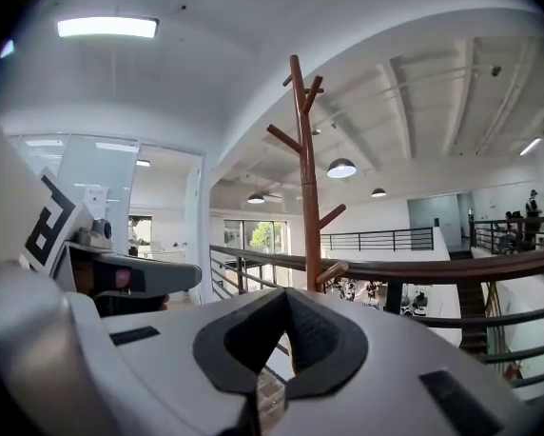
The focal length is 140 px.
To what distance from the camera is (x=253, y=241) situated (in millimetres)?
7078

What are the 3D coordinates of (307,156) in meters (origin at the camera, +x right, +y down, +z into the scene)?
(0.077, -0.135, 0.295)

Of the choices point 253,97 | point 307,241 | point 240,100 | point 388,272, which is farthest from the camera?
point 240,100

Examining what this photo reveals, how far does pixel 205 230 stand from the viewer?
205.1 centimetres

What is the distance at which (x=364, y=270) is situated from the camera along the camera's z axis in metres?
0.477

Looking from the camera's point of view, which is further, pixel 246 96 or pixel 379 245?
pixel 379 245

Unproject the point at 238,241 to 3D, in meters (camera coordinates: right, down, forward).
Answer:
(-1.569, 1.075, 6.579)

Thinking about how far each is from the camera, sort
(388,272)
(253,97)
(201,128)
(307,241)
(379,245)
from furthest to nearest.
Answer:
(379,245) > (201,128) > (253,97) > (388,272) > (307,241)

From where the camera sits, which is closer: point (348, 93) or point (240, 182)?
point (348, 93)

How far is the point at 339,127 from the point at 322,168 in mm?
2351

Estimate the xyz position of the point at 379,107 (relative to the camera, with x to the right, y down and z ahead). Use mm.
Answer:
(2444, -2611, 2306)

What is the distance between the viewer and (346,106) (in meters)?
2.478

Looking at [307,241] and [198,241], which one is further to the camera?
[198,241]

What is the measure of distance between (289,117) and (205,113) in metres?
1.856

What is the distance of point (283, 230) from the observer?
834.5cm

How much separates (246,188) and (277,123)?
5149mm

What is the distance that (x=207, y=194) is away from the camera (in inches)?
83.53

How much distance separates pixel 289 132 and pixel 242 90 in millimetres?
2025

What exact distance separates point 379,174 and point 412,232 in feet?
9.183

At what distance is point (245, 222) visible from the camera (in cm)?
688.3

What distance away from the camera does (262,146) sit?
12.648ft

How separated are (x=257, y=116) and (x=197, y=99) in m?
1.849

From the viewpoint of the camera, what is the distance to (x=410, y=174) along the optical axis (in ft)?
13.492
